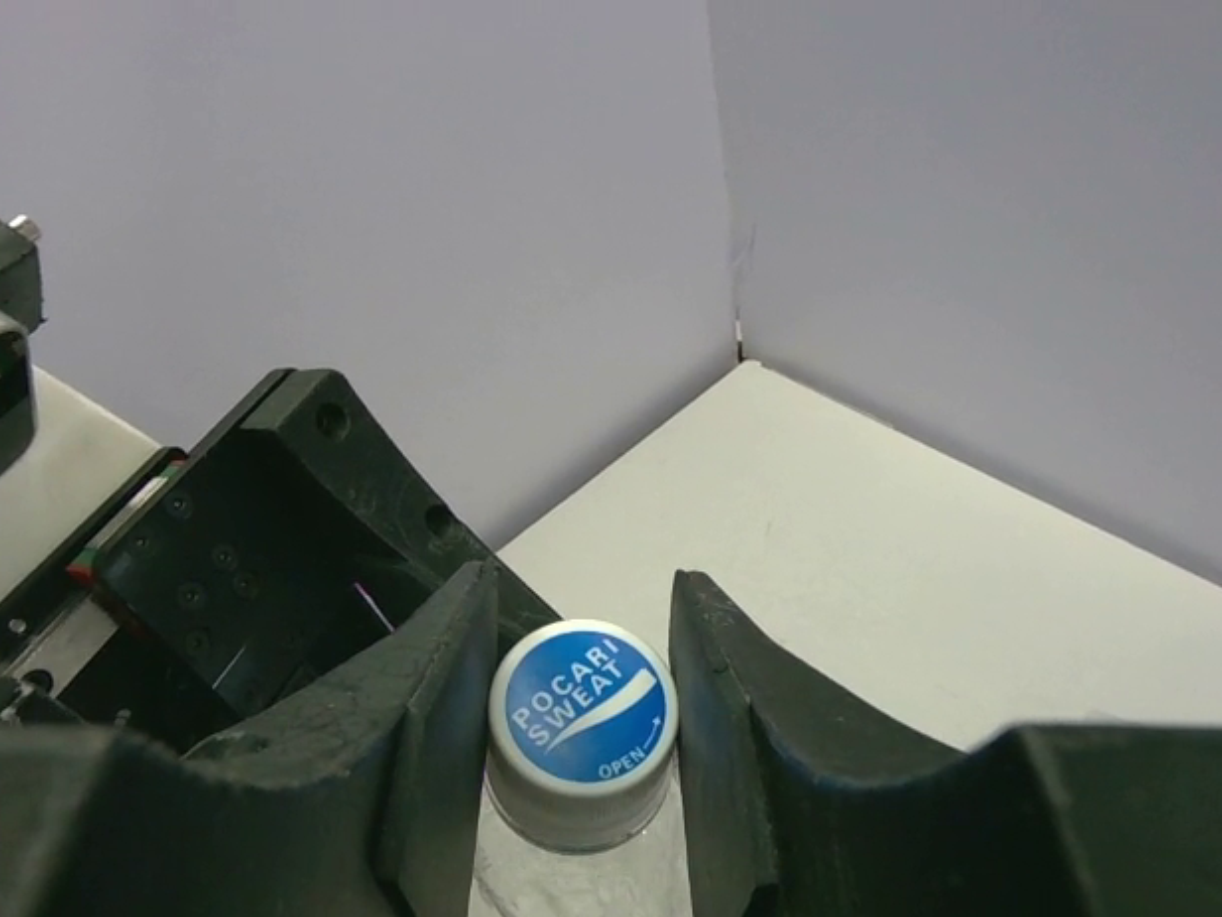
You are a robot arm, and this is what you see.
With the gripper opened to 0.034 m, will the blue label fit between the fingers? yes
